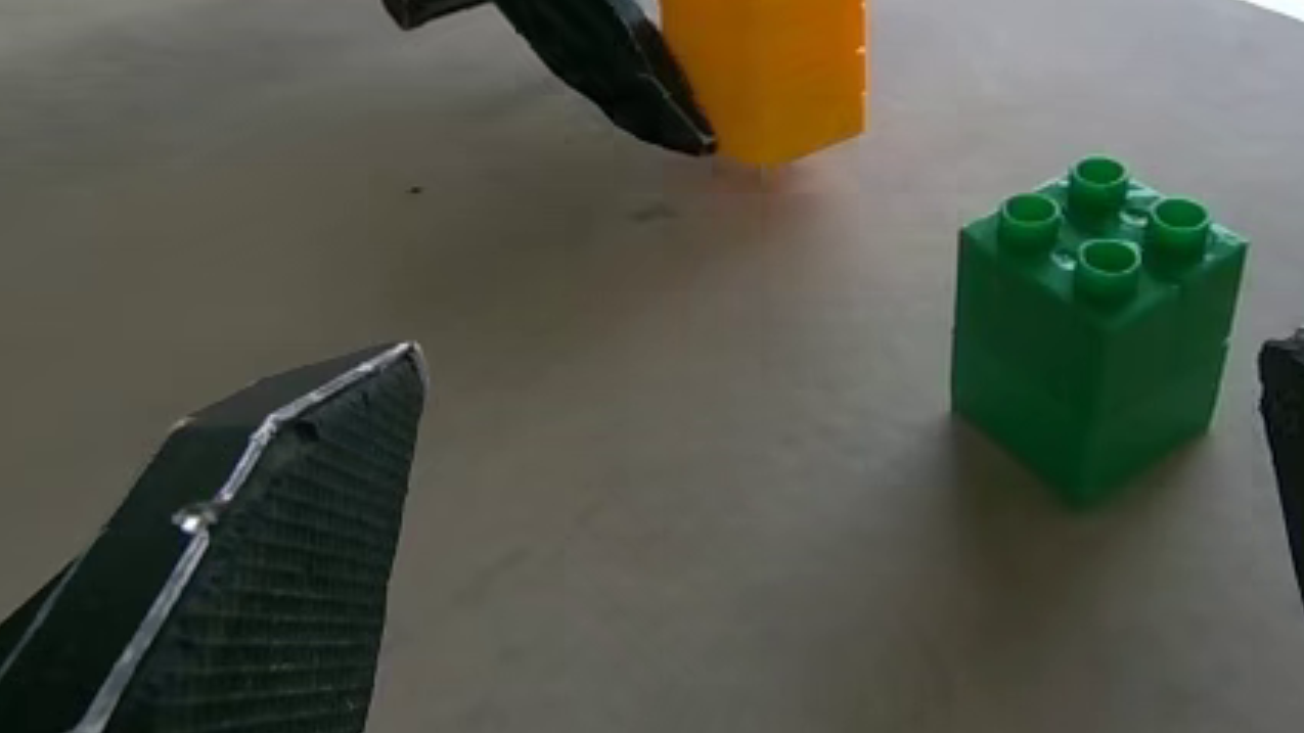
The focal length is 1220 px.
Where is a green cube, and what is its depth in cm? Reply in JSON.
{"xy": [1099, 280], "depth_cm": 17.0}
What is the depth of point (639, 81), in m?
0.258
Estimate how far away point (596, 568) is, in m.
0.183
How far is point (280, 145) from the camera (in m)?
0.291
